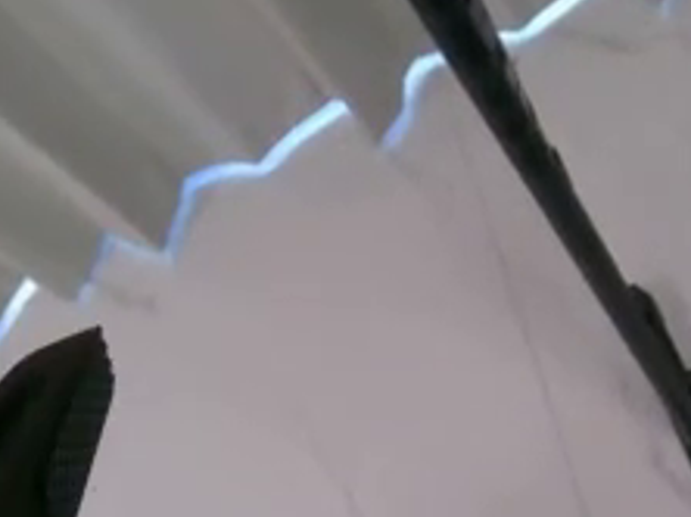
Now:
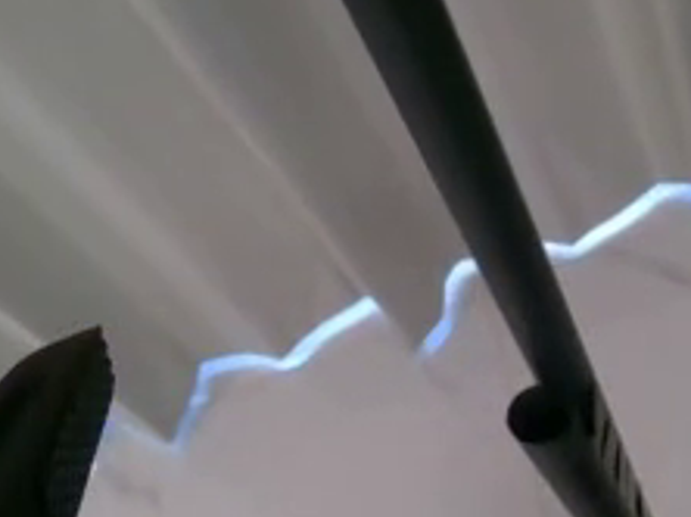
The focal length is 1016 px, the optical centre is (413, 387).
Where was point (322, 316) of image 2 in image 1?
[293, 121]
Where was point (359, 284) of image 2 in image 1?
[326, 87]
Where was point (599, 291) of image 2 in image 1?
[548, 71]
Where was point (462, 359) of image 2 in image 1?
[423, 146]
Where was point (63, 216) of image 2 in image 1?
[41, 24]
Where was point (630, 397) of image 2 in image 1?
[578, 157]
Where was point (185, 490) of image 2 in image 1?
[180, 293]
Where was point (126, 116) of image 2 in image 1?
out of view
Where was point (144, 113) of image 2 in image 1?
out of view
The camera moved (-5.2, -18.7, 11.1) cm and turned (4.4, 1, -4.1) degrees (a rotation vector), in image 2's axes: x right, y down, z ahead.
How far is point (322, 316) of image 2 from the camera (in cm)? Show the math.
In image 1: (293, 121)
Lens distortion: small
Without the rotation = (293, 121) rotated by (-4.4, -1, 4.1) degrees = (293, 194)
Disparity in y = 194 - 316 = -122 px
Pixels from centre = 194 - 387 = -193 px
Depth = (focal length * move down - pixels from centre * move ahead) / disparity = (1016 * (-18.7) - (-193) * 11.1) / (-122) = (-18999.2 - (-2142.3)) / (-122) = -16856.9 / (-122) = 138.2 cm
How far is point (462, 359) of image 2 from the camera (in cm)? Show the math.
In image 1: (423, 146)
Lens distortion: small
Without the rotation = (423, 146) rotated by (-4.4, -1, 4.1) degrees = (419, 228)
Disparity in y = 228 - 359 = -131 px
Pixels from centre = 228 - 387 = -159 px
Depth = (focal length * move down - pixels from centre * move ahead) / disparity = (1016 * (-18.7) - (-159) * 11.1) / (-131) = (-18999.2 - (-1764.9)) / (-131) = -17234.3 / (-131) = 131.6 cm
